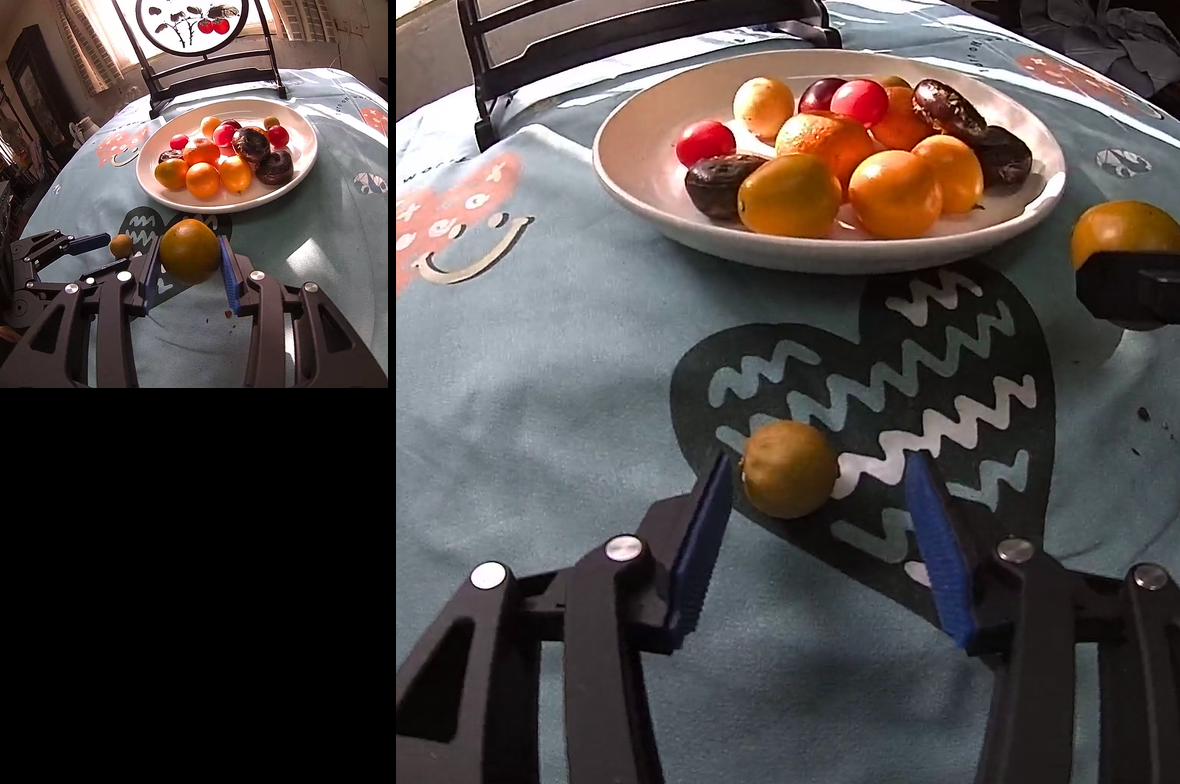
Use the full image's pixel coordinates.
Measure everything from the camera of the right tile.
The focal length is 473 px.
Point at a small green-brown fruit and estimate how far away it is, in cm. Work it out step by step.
Position in the image: (789, 478)
Edges: (742, 454), (833, 486)
Apparent size = sqrt((833 - 742)^2 + (486 - 454)^2) = 96 px
Real size ≈ 2.6 cm
Depth = focal length * real size / apparent size = 473 * 2.6 / 96 = 12.8 cm
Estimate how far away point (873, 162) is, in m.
0.181
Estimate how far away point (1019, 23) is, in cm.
89.3
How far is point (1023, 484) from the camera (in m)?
0.137
